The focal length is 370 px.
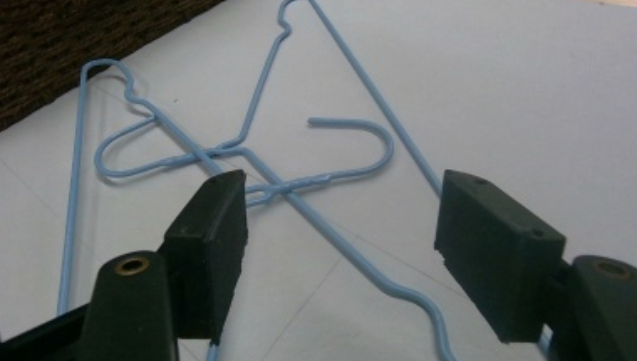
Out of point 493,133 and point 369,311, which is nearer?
point 369,311

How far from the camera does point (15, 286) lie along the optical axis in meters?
0.19

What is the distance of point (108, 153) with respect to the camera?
25.4 cm

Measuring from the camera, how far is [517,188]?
20.0 cm

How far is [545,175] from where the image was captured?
203 mm

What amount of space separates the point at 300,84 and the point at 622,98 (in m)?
0.21

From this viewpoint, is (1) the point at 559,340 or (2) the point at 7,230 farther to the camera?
(2) the point at 7,230

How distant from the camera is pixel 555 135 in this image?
0.22 meters

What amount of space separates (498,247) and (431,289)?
0.10 metres

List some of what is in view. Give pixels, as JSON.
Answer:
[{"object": "crossed hangers", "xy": [282, 183]}]

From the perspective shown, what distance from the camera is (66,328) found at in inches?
2.41

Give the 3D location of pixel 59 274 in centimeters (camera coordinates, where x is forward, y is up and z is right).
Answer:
(19.5, -5.2, -14.2)

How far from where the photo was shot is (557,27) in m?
0.29

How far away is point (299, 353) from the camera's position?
15.8cm

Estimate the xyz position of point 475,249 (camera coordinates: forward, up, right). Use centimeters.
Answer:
(8.6, -1.6, 3.7)

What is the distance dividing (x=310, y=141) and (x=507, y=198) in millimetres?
164

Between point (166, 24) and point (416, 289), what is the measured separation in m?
0.34

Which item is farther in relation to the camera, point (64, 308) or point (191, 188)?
point (191, 188)
